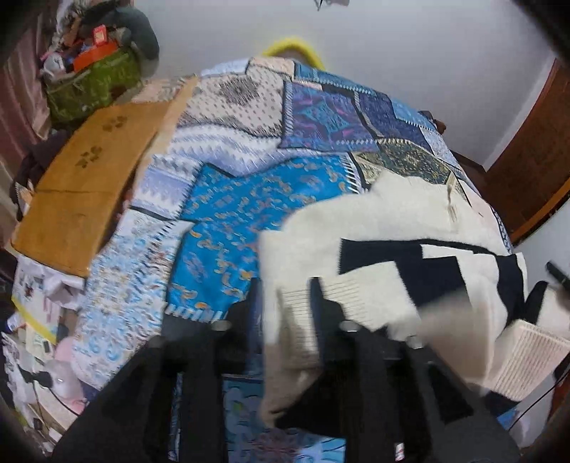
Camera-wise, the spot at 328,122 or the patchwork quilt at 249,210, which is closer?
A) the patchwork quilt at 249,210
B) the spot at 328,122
A
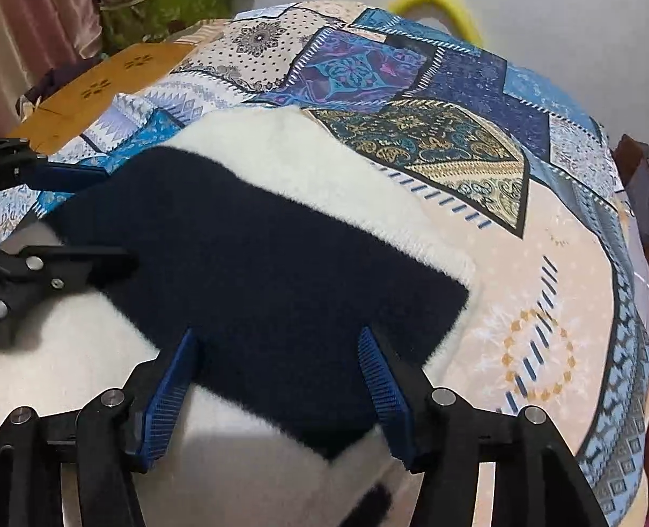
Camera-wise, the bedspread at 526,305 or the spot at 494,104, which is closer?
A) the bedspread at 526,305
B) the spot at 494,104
A
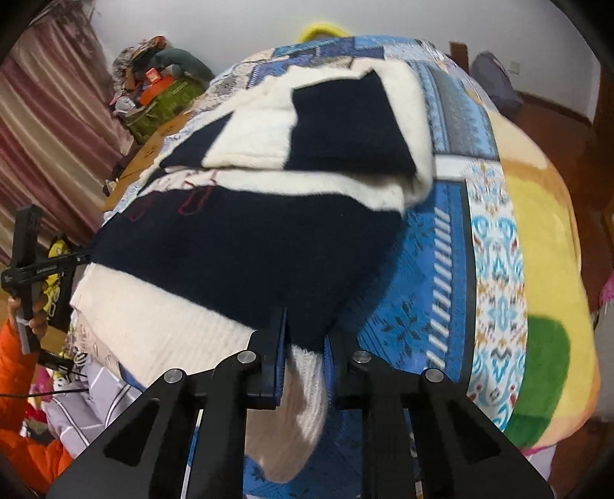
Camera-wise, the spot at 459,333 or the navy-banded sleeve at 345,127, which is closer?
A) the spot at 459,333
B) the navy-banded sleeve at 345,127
A
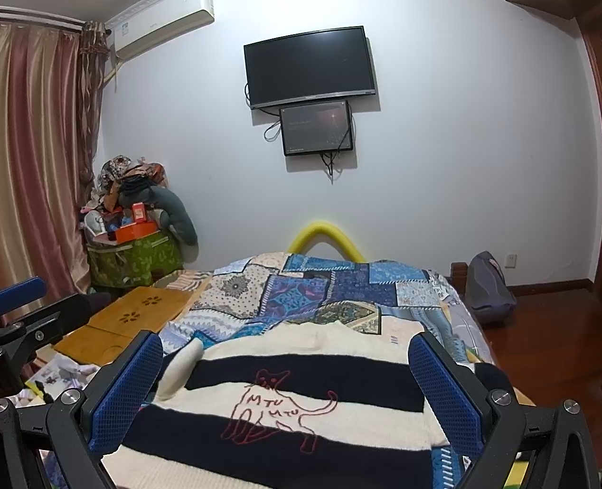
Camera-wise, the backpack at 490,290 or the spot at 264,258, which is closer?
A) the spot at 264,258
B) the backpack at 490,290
A
